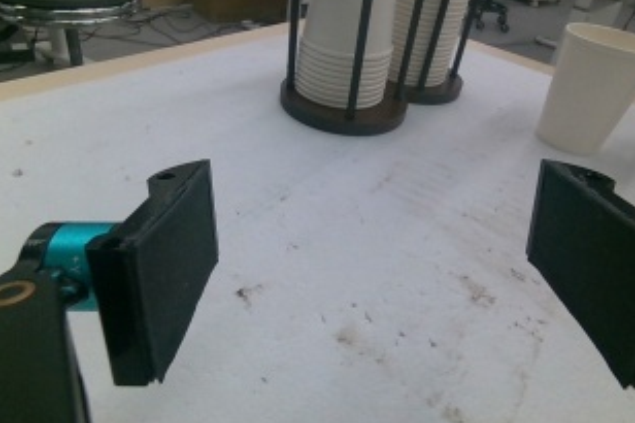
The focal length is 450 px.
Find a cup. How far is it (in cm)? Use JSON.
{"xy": [609, 62], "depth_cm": 32.3}
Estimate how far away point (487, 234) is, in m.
0.268
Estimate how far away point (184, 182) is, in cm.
8.6
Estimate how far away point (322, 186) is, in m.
0.283
